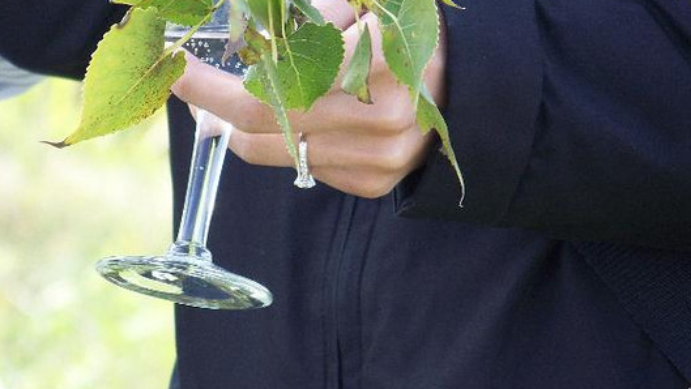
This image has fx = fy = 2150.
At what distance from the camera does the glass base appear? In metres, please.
0.826 m
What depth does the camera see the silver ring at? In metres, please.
0.794 m
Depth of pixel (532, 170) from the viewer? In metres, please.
0.840 m
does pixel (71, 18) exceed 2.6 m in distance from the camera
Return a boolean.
False
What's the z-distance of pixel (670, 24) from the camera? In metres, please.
0.854 m
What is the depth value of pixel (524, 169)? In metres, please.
0.838 m
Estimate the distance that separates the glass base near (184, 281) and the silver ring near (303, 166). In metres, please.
0.071 m
